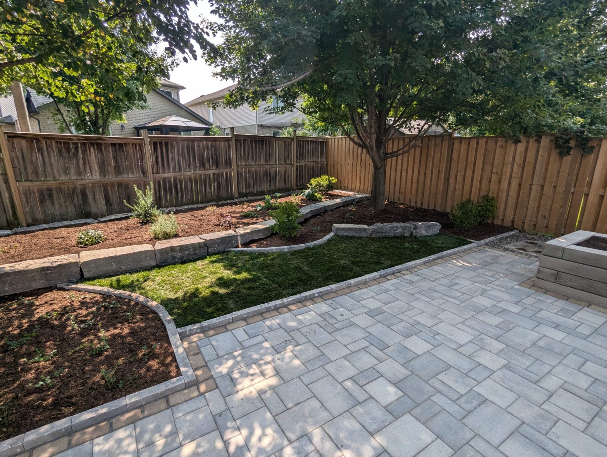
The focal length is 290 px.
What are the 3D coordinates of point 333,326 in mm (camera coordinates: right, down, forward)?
(318, 1042, 3109)

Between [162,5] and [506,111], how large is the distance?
6.13 metres

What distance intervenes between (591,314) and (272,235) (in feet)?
15.3

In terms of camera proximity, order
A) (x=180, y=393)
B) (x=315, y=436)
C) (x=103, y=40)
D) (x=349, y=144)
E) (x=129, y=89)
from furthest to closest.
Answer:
1. (x=349, y=144)
2. (x=103, y=40)
3. (x=129, y=89)
4. (x=180, y=393)
5. (x=315, y=436)

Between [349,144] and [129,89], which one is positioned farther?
[349,144]

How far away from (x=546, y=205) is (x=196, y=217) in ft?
23.5

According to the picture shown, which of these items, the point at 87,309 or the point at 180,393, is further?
the point at 87,309

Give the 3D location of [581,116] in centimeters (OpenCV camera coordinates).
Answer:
(648, -261, 697)

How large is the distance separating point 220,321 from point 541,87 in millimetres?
5706

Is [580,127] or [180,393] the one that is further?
[580,127]

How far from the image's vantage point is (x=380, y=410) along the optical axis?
6.83 feet

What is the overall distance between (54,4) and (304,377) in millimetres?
4861

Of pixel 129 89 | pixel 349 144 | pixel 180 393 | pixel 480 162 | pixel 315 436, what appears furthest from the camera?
pixel 349 144

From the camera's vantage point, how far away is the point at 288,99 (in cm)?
688

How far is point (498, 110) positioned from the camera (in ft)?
19.1

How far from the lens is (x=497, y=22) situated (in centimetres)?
453

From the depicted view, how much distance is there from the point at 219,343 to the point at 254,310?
23.4 inches

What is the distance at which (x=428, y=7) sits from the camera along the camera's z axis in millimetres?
4435

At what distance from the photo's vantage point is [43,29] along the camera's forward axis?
316cm

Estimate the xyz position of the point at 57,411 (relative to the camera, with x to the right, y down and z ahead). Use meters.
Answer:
(-1.70, 1.26, 1.98)

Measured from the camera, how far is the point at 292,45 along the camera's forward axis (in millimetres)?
4328

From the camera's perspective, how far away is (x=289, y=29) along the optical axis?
13.6 feet

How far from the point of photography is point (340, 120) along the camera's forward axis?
7.30 metres
